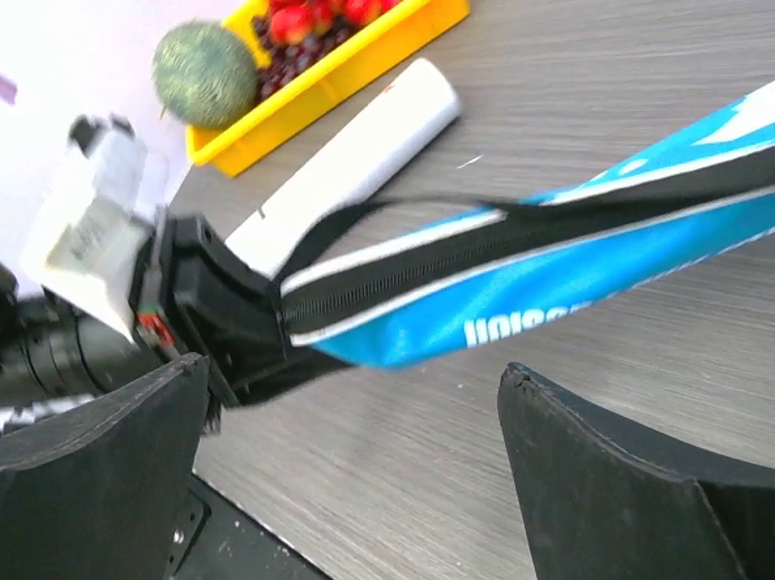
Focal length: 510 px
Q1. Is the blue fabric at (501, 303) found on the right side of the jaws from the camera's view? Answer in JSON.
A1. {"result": true}

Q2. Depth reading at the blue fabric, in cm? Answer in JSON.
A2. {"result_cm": 22.5}

